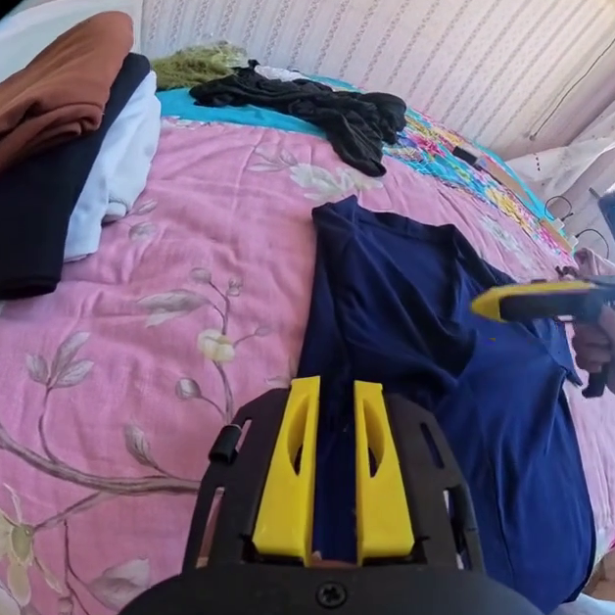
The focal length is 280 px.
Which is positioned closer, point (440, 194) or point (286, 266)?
point (286, 266)

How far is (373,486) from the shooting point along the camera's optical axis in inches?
2.49

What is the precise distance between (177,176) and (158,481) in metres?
0.366

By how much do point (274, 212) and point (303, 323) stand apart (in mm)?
165

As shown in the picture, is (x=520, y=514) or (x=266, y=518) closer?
(x=266, y=518)

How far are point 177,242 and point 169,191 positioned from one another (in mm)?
107

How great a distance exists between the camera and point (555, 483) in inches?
7.94

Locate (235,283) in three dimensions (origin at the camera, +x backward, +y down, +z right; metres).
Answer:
(-0.255, -0.024, -0.066)

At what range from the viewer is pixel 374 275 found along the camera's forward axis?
29.1 cm

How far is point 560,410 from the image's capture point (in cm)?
28.0

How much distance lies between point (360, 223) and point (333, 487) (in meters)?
0.332

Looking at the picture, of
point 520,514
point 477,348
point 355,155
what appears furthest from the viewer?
point 355,155

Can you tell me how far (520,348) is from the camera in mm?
332

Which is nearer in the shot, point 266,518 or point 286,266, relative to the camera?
point 266,518

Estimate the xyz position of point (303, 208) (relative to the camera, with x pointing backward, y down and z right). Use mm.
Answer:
(-368, -134, -8)

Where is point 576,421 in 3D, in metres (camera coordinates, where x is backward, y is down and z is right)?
(-0.281, 0.155, 0.436)

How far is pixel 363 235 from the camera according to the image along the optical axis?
353 millimetres

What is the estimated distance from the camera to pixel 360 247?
31.0 centimetres

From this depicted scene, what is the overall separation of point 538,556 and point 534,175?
222.8cm

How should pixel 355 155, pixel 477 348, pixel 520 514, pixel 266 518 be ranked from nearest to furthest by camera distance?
pixel 266 518 < pixel 520 514 < pixel 477 348 < pixel 355 155

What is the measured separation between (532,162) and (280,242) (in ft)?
6.967

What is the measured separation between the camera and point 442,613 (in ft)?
0.083

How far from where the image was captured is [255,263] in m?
0.277
